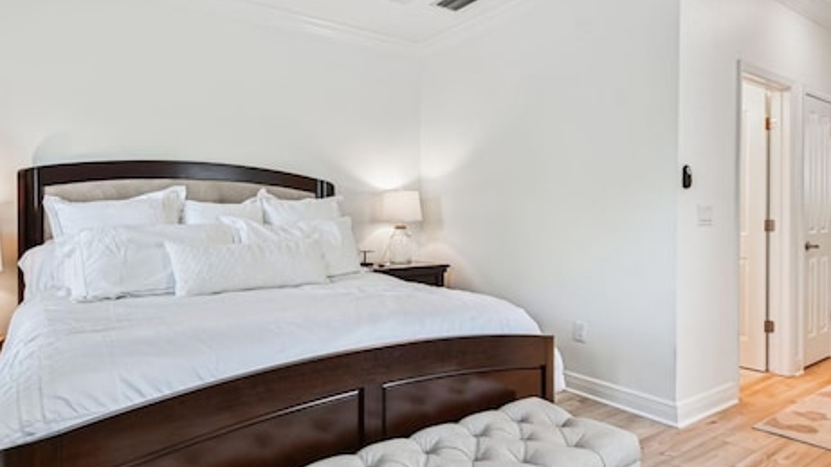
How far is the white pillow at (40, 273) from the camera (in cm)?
266.5
